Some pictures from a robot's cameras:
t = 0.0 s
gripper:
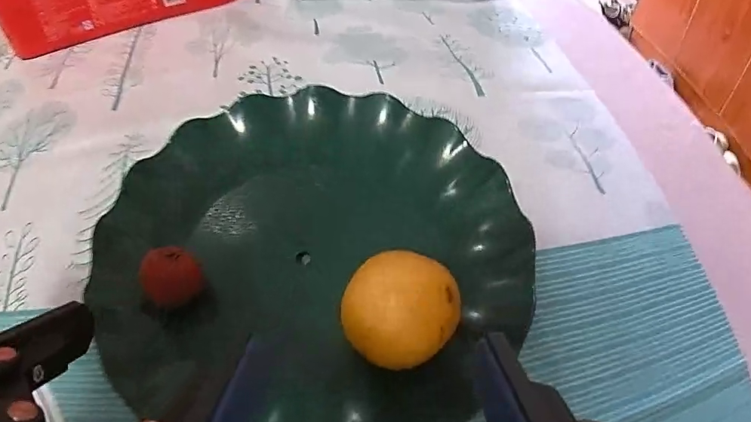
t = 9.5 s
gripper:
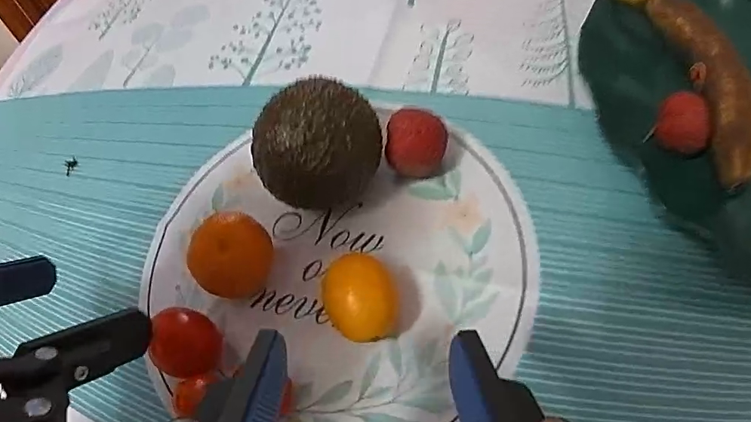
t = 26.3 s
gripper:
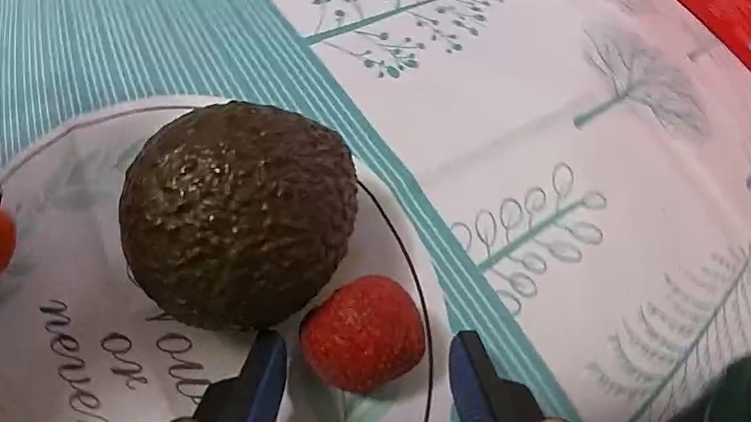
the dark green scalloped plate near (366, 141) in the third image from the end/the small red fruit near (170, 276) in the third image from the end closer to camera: The small red fruit
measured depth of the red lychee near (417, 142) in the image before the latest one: 20.8 centimetres
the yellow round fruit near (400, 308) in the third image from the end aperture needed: 5.0 centimetres
